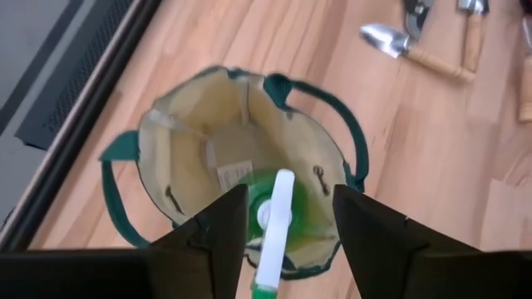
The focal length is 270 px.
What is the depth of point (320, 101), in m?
0.38
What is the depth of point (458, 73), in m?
0.37
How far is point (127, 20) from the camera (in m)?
0.39
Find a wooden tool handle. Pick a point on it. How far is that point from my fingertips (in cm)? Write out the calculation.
Where the fingertips would meet: at (293, 198), depth ≈ 11.0 cm
Wooden tool handle: at (418, 55), depth ≈ 38.1 cm
Ahead = object depth - fingertip depth = 38.1 - 11.0 = 27.1 cm
Right of the fingertips ≈ 20.4 cm
Down from the fingertips ≈ -15.7 cm
Distance = sqrt(ahead^2 + right^2 + down^2) = sqrt(27.1^2 + 20.4^2 + (-15.7)^2) = 37.4 cm
